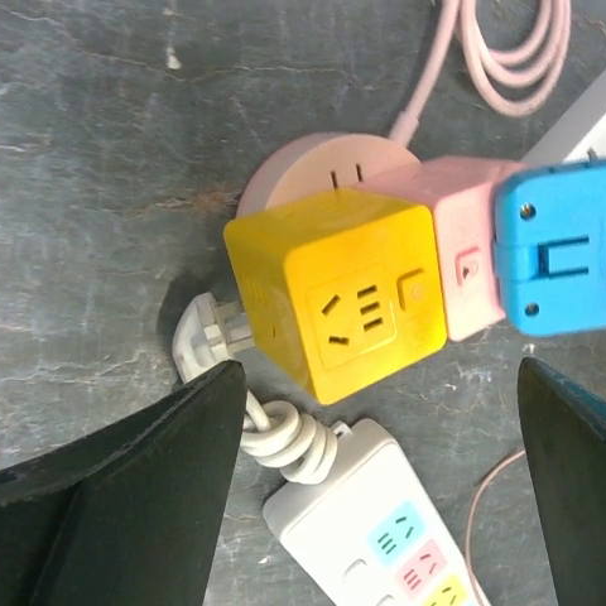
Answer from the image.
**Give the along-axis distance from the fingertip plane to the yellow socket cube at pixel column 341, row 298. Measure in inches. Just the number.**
1.5

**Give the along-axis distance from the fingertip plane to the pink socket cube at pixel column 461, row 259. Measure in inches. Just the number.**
2.5

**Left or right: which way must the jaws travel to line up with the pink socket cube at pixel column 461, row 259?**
right

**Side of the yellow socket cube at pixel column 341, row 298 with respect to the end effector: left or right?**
left

